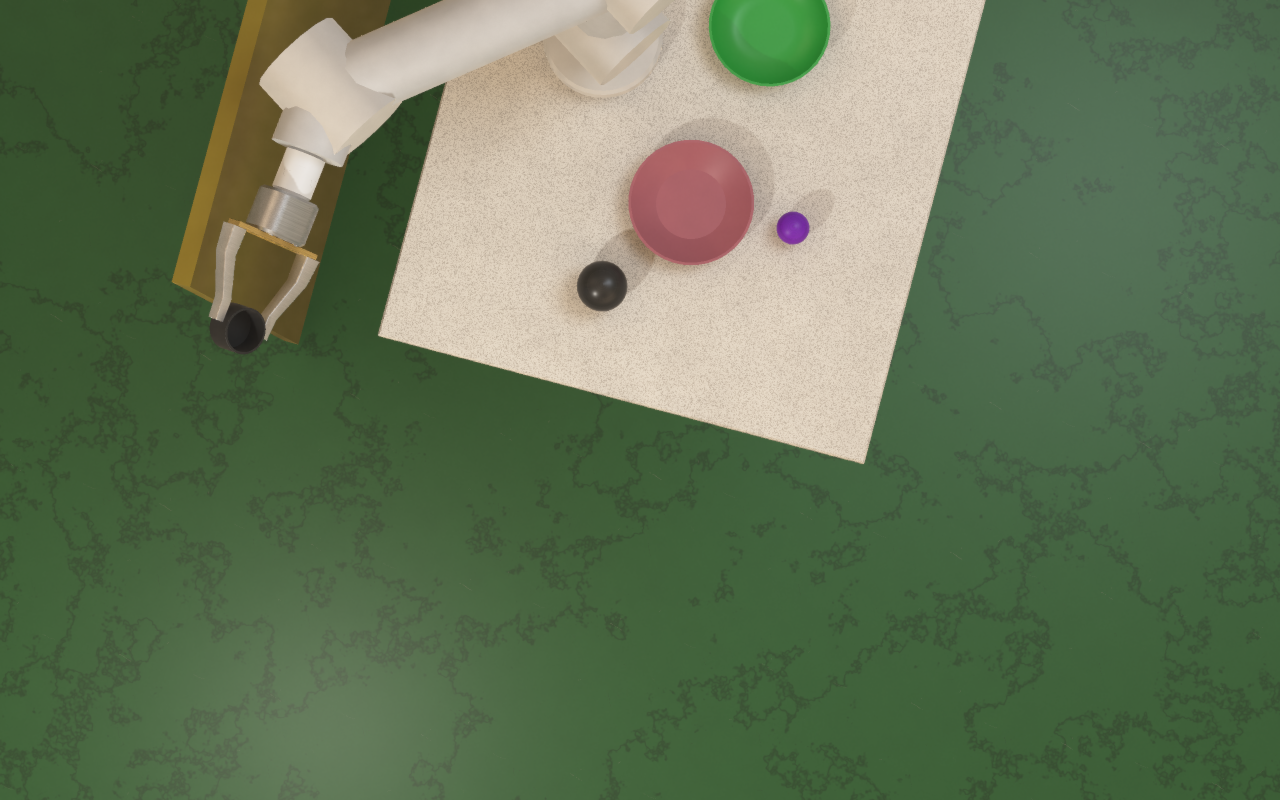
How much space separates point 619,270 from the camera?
12.631ft

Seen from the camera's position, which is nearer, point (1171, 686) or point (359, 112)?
point (359, 112)

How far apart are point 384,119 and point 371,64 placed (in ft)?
0.306

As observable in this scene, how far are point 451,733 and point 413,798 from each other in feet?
0.338

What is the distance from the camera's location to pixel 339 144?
140.19 inches

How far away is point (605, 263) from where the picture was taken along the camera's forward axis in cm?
384.8

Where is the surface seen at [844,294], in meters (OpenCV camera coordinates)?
(0.230, -0.118, 3.889)

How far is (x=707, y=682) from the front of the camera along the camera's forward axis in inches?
187.57

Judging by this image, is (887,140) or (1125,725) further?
(1125,725)

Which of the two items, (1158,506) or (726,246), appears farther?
(1158,506)

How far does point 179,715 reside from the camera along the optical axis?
4.764 meters

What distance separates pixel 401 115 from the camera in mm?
4794

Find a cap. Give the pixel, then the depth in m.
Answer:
(239, 329), 3.602 m

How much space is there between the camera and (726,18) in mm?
3891

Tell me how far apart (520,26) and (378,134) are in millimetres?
1284

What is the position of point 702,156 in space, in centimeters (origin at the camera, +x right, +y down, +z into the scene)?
(7.0, -27.3, 388.2)

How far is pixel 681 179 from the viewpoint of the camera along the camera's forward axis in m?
3.890

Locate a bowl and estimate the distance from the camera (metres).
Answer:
(769, 38), 3.896 metres

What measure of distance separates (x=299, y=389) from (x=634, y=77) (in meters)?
1.084
